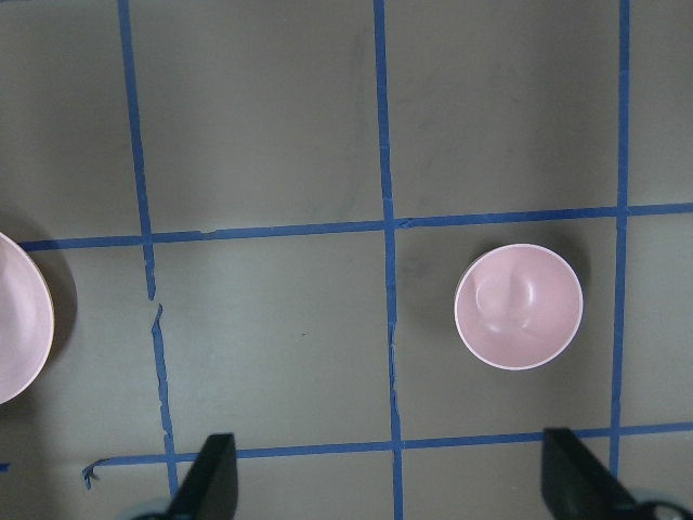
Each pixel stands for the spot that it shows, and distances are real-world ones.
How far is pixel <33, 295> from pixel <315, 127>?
Around 329 mm
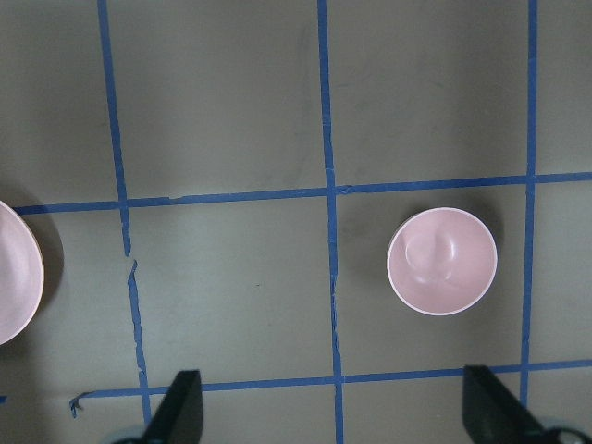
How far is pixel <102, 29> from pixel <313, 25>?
Around 231 mm
